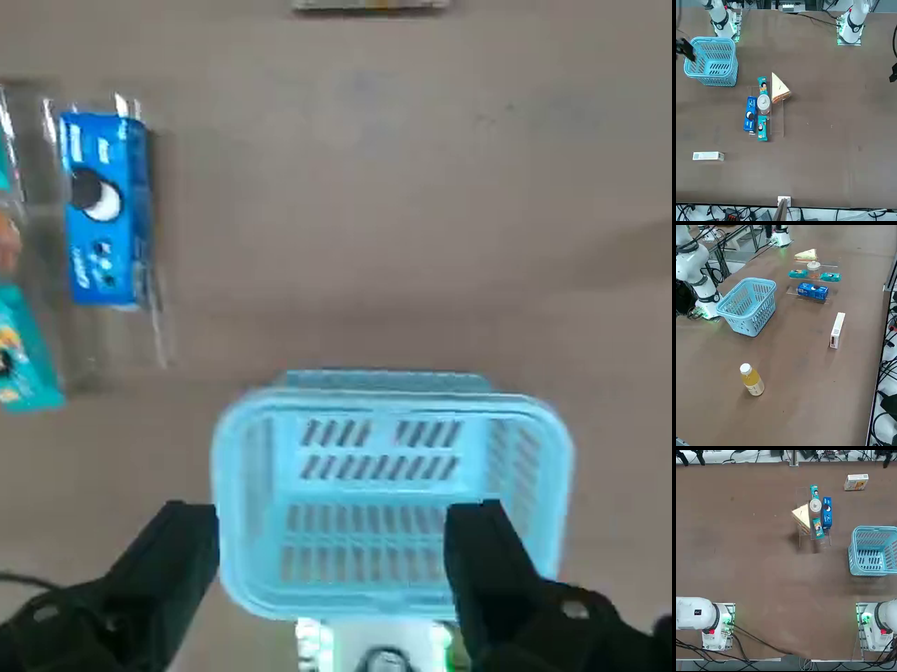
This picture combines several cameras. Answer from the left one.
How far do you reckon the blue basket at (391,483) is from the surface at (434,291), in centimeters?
25.1
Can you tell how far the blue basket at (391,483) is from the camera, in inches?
26.9
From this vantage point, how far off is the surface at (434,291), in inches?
24.2
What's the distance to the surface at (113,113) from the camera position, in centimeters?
57.6
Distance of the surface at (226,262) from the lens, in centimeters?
61.3
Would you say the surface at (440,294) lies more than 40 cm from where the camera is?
Yes.
